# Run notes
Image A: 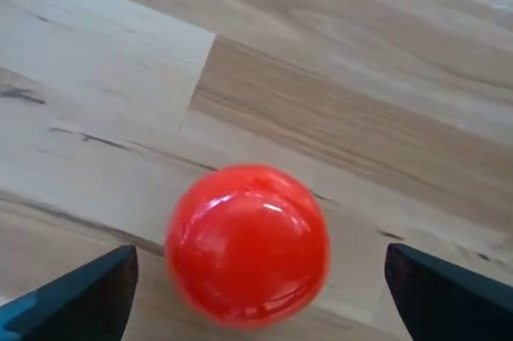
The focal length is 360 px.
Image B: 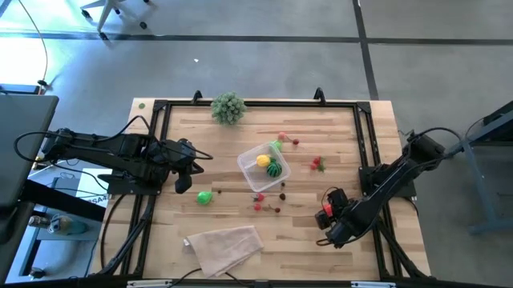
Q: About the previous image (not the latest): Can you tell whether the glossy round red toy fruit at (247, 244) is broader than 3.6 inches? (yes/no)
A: no
